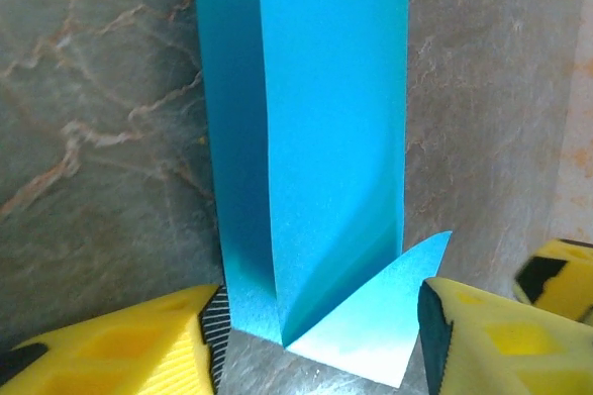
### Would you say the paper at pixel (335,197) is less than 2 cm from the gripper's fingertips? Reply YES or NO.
NO.

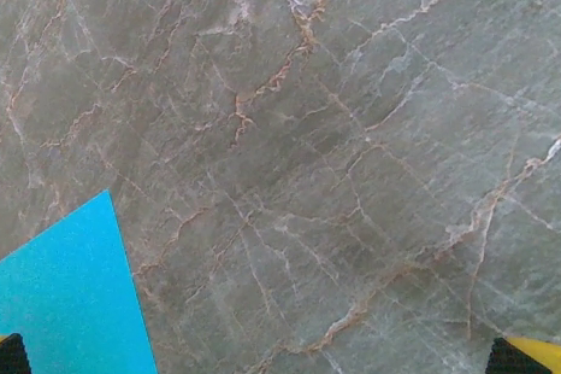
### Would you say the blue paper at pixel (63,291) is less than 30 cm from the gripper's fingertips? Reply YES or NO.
YES.

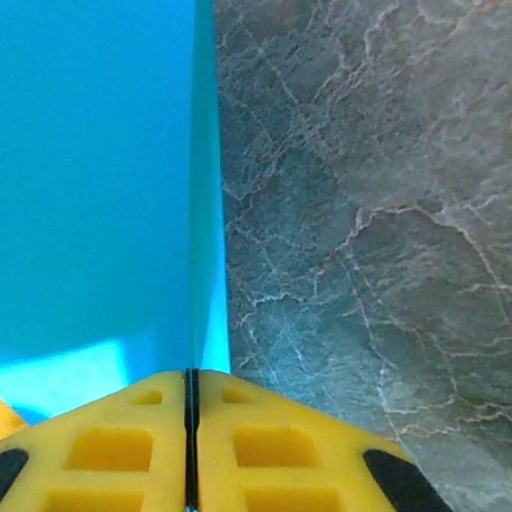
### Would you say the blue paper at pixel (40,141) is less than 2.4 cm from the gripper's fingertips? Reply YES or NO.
NO.

